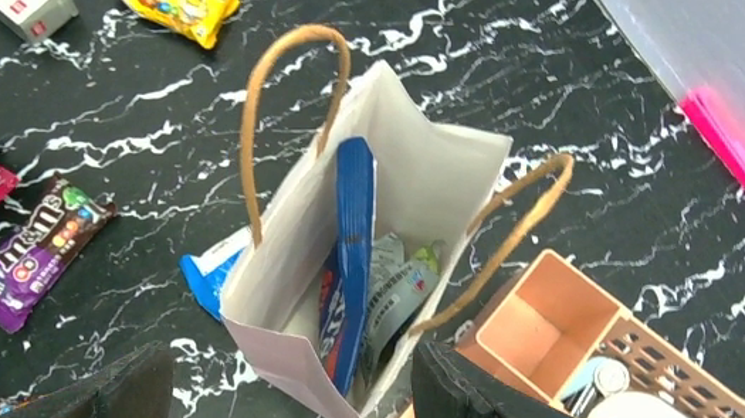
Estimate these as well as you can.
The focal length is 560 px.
From the hand's current position, the blue packet at 345,269 is to the right.
The camera sees the blue packet at 345,269 at a depth of 28.1cm.
The paper bag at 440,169 sits 18.5cm from the gripper's fingertips.
